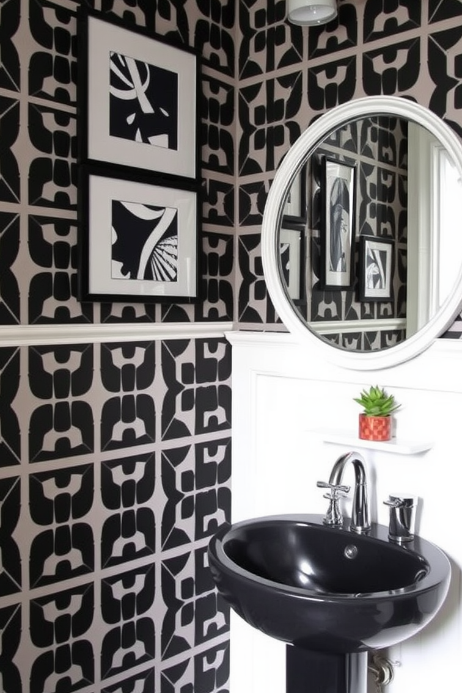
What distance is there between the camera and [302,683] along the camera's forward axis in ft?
5.22

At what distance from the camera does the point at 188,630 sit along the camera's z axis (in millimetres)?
2022

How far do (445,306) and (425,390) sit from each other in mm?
216

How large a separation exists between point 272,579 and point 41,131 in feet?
4.04

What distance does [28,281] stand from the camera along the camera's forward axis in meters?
1.61

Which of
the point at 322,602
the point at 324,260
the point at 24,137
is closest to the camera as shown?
the point at 322,602

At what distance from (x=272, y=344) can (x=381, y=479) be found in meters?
0.49

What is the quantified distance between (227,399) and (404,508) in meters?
0.68

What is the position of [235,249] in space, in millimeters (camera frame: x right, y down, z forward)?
(15, -298, 2126)

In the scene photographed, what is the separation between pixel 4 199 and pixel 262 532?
1.02 metres

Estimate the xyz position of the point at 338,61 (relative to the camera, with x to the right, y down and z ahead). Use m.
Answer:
(0.29, -0.76, 1.85)

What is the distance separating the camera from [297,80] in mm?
1951

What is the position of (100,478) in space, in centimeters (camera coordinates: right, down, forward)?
(-33, 34, 178)

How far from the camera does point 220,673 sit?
2.12 m

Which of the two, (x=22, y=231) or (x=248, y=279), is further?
(x=248, y=279)

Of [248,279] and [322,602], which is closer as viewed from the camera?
[322,602]

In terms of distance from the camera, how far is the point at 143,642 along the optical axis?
6.22 ft

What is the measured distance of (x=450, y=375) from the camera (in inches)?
64.1

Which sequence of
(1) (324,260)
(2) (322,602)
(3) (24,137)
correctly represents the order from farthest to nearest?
1. (1) (324,260)
2. (3) (24,137)
3. (2) (322,602)

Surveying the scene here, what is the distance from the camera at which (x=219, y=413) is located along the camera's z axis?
2.11 metres

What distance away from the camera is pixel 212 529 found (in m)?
2.10

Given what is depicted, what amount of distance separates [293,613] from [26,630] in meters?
0.66

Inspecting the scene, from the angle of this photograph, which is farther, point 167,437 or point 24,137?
point 167,437
